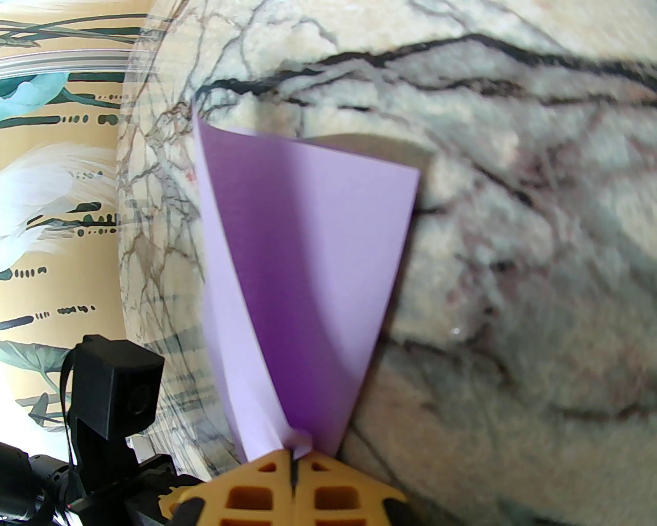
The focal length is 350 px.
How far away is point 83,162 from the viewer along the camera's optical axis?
0.516 m

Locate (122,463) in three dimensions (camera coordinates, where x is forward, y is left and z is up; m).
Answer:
(0.151, 0.099, -0.111)

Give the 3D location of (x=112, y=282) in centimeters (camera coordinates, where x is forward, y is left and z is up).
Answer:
(58.9, 35.4, -3.0)

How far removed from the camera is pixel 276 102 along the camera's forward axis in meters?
0.096

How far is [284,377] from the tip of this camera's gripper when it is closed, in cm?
2.0

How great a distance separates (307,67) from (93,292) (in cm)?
63.4

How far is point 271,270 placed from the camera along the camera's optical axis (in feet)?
0.296

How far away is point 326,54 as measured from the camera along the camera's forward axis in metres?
0.076

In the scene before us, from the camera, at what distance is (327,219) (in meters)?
0.077

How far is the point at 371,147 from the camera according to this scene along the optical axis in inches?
2.70

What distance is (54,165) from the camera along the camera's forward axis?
1.581 feet

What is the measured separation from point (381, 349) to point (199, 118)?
12.5 centimetres

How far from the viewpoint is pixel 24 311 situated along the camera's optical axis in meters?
0.487

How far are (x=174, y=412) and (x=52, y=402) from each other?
1.652ft

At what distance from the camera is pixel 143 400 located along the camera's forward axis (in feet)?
0.496

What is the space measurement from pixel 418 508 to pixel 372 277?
58mm

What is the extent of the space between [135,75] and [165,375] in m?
0.359

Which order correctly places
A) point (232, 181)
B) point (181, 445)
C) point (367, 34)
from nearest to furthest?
1. point (367, 34)
2. point (232, 181)
3. point (181, 445)

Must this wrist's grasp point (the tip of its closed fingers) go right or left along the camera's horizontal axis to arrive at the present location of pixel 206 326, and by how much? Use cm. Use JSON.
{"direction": "left", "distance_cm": 4.6}

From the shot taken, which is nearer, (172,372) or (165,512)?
(165,512)

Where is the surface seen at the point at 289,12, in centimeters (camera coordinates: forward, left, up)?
(8.6, 0.3, 8.1)

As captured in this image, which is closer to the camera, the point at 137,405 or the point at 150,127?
the point at 137,405

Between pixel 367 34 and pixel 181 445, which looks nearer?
pixel 367 34

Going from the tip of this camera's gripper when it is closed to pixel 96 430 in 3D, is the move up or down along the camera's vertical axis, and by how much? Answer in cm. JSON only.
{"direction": "down", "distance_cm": 3.0}

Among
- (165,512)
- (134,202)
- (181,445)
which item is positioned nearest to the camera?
(165,512)

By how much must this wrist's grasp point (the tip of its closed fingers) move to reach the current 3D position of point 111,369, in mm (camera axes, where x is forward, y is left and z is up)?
(40, 84, 4)

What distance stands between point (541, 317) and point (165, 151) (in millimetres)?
226
